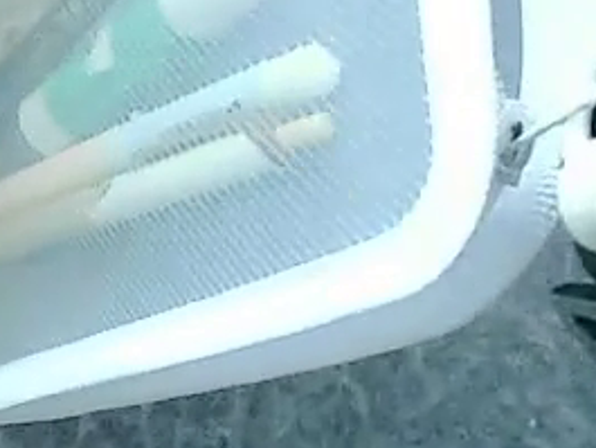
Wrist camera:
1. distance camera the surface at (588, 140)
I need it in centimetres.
around 10.8 centimetres
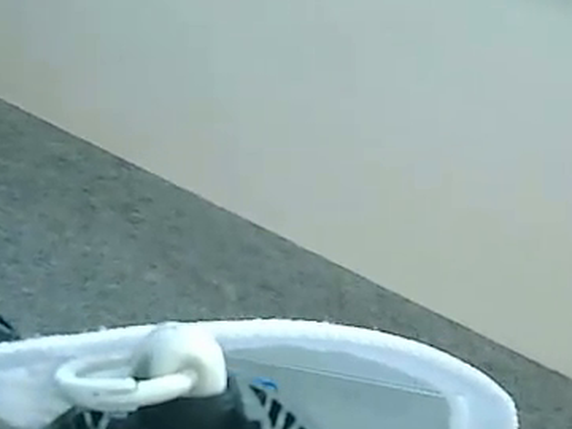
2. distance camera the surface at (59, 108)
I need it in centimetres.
around 58.0 centimetres
